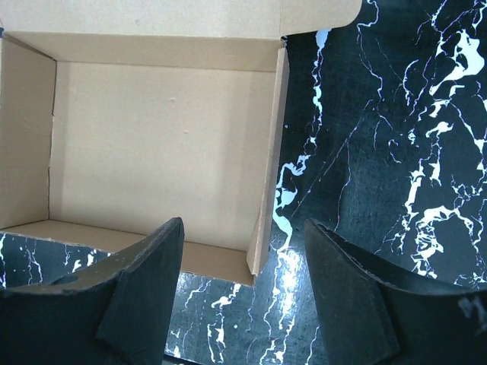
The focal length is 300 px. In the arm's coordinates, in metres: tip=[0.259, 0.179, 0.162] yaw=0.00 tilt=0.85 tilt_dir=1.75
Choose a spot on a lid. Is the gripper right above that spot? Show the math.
Lid: pixel (264, 19)
Spot straight below the gripper: (267, 204)
Error right in the picture ≈ 0.002 m
Error up in the picture ≈ 0.138 m
Picture right, in the arm's axes = (cos(yaw), sin(yaw)) = (cos(0.00), sin(0.00)) = (1.000, 0.000)
Picture up, in the arm's axes = (-sin(yaw), cos(yaw)) = (0.000, 1.000)
Move = error right × picture right + error up × picture up = 0.002 × (1.000, 0.000) + 0.138 × (0.000, 1.000) = (0.002, 0.138) m
Goal = tip + move = (0.259, 0.179) + (0.002, 0.138) = (0.261, 0.317) m
Distance to move = √(0.002² + 0.138²) = 0.138 m
Lined up (within 0.02 m)? 0.138 ≥ 0.02, so no
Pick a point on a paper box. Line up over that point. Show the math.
Paper box: pixel (142, 110)
Spot straight below the gripper: (267, 204)
Error right in the picture ≈ -0.137 m
Error up in the picture ≈ 0.093 m
Picture right, in the arm's axes = (cos(yaw), sin(yaw)) = (cos(0.00), sin(0.00)) = (1.000, 0.000)
Picture up, in the arm's axes = (-sin(yaw), cos(yaw)) = (0.000, 1.000)
Move = error right × picture right + error up × picture up = -0.137 × (1.000, 0.000) + 0.093 × (0.000, 1.000) = (-0.137, 0.093) m
Goal = tip + move = (0.259, 0.179) + (-0.137, 0.093) = (0.122, 0.272) m
Distance to move = √((-0.137)² + 0.093²) = 0.166 m
Lined up to begin with (within 0.02 m)? 0.166 ≥ 0.02, so no
